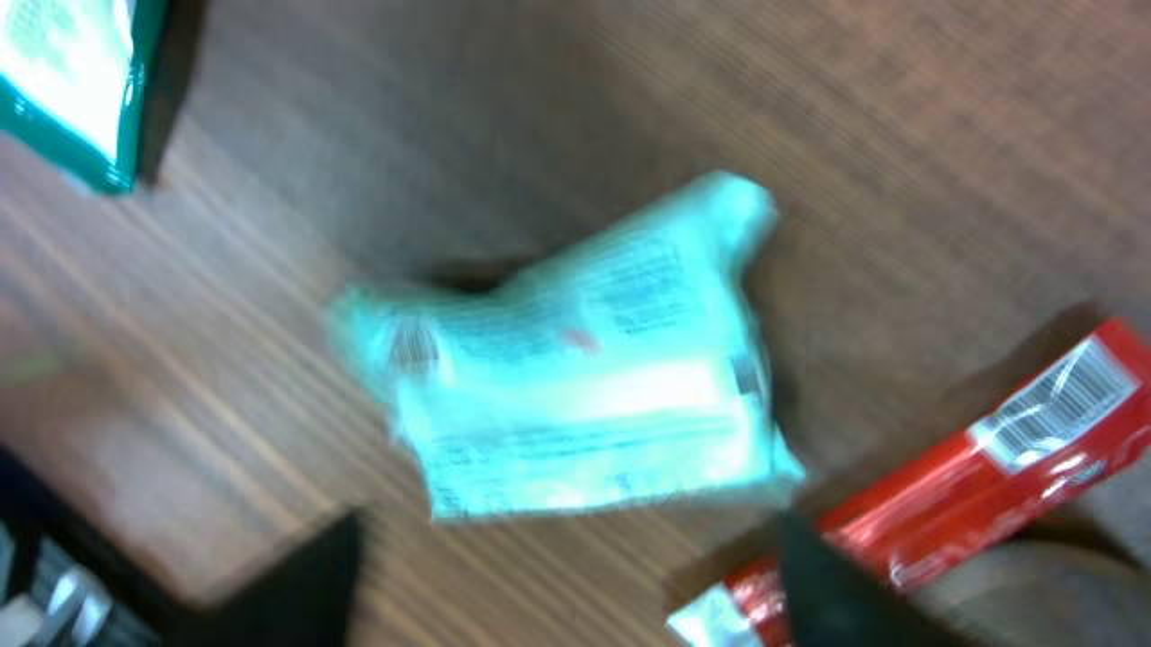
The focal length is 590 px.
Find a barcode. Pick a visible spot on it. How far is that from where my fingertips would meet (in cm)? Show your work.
Where the fingertips would meet: at (568, 536), depth ~ 9.5 cm
Barcode: at (1052, 412), depth ~ 13.5 cm
Forward = object depth - fingertip depth = 13.5 - 9.5 = 4.0 cm
Right of the fingertips ~ 11.3 cm
Down from the fingertips ~ -1.4 cm
Total distance = sqrt(forward**2 + right**2 + down**2) = sqrt(4.0**2 + 11.3**2 + (-1.4)**2) = 12.1 cm
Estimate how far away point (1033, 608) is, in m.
0.159
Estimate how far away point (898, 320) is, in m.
0.149
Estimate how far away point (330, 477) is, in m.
0.233
